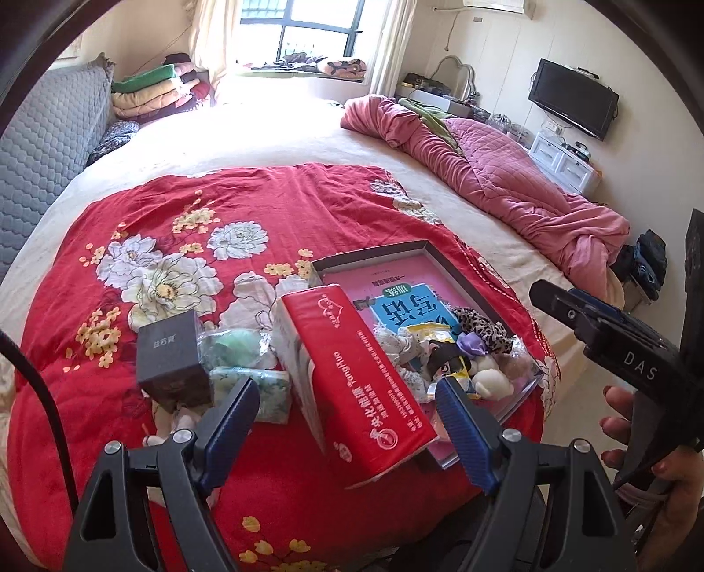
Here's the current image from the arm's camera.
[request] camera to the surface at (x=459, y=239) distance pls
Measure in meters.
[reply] 0.529m
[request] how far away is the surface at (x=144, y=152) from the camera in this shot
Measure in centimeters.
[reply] 65.8cm
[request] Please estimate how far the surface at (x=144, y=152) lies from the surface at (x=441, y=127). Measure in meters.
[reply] 1.218m
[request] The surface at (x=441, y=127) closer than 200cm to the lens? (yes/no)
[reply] Yes
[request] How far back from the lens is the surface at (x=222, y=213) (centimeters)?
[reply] 46.6cm
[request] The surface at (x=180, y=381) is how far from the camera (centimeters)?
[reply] 21.1cm
